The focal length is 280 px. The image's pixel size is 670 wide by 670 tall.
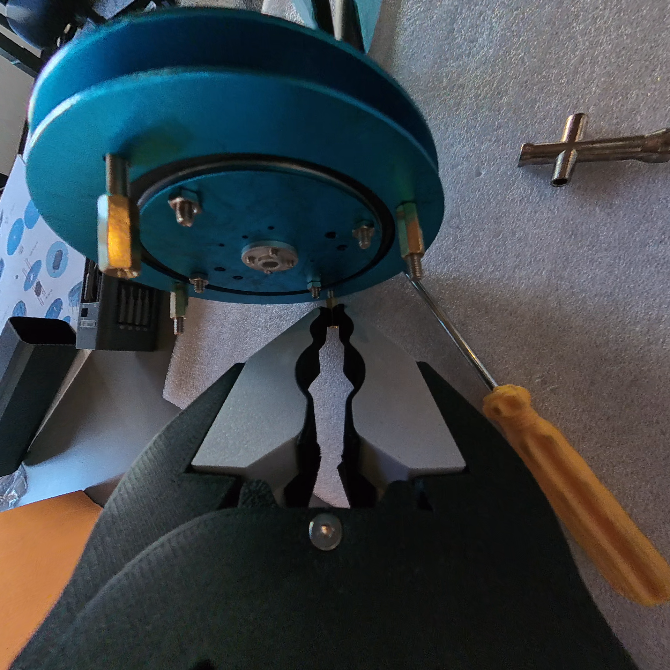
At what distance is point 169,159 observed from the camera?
0.202 ft

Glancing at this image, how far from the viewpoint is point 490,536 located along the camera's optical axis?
0.172ft

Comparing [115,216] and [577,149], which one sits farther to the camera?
[577,149]

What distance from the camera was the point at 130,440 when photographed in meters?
0.231

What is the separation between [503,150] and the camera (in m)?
0.125

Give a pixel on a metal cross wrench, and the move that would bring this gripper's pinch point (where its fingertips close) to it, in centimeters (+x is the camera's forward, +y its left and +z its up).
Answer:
[576,152], offset (-4.6, -9.2, 5.5)

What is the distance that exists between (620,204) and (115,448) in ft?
1.164

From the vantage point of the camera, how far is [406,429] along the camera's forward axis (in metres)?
0.073

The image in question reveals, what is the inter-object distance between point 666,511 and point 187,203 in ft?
0.570

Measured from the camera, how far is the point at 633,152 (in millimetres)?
100

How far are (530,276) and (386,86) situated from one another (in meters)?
0.095

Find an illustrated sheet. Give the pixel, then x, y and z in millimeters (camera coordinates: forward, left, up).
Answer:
[32,253], at (323, 347, 93)

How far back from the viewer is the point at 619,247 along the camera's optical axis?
105 mm

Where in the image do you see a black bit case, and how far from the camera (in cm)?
[119, 319], 20.2 cm

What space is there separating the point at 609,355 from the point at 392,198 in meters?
0.100

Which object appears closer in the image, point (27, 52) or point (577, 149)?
point (577, 149)

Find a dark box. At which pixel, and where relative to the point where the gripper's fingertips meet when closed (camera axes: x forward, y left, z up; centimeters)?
(29,380), offset (10.5, 28.0, -5.6)

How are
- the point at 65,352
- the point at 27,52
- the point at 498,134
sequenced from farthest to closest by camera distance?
the point at 27,52 > the point at 65,352 > the point at 498,134

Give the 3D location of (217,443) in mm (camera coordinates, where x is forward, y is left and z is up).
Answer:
(70, 29, -27)

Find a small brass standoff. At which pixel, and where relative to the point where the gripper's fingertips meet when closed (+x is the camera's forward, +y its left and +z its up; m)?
(331, 304), offset (-0.018, 0.001, 0.000)

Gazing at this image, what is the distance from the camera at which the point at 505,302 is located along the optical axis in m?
0.120

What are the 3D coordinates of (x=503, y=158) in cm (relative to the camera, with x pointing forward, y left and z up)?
(12.4, -7.5, 7.8)

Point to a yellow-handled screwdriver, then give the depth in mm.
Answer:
[565, 482], 94 mm
